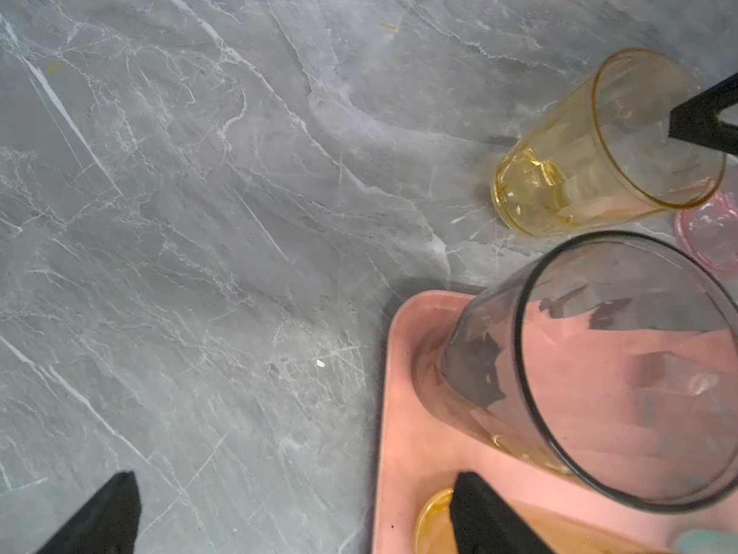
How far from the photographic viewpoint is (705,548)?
0.955 ft

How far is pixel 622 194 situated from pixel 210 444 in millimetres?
260

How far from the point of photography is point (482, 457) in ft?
0.888

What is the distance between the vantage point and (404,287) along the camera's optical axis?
289 mm

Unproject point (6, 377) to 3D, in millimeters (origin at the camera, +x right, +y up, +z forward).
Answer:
(-225, -59, 217)

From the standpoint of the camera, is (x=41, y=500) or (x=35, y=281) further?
(x=35, y=281)

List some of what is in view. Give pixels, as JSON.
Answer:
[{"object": "smoky grey glass", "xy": [619, 375]}]

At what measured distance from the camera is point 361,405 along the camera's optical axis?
0.866 ft

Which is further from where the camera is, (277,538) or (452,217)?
(452,217)

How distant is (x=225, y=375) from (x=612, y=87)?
275 mm

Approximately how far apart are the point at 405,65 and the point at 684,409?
0.277 metres

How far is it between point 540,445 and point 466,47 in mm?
314

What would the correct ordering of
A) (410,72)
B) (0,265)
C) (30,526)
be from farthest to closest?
(410,72) > (0,265) > (30,526)

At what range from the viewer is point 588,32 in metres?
0.381

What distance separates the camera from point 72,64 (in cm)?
27.2

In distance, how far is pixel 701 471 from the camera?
0.150 m

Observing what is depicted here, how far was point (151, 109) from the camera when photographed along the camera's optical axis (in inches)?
10.93

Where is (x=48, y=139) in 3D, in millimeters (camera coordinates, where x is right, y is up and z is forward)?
(-233, 93, 255)
